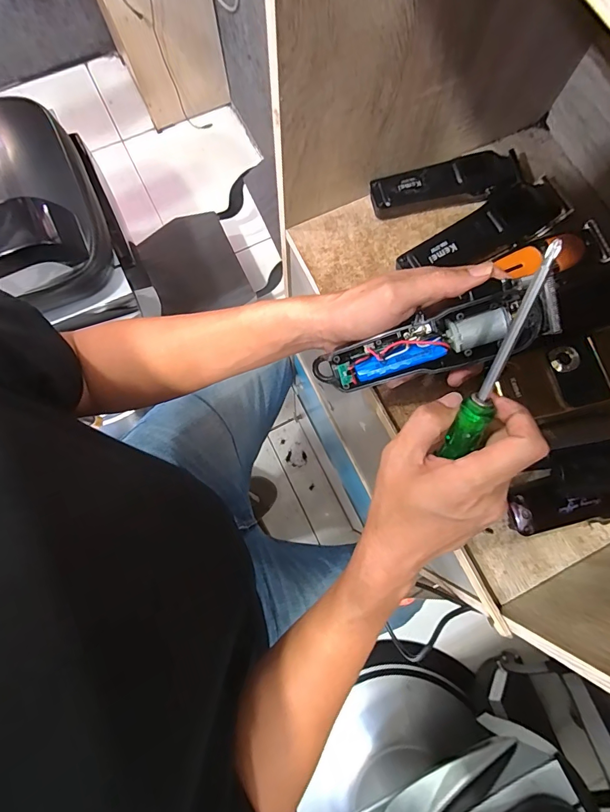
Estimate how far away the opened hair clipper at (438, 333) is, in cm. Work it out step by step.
Endpoints: (314, 375), (558, 301)
True size ~ 18.7 cm
Size in the image = sqrt((558 - 314)**2 + (375 - 301)**2) = 255 px
Focal length ~ 410 px
Distance from the camera = focal length * true size / size in the image = 410 * 18.7 / 255 = 30.1 cm
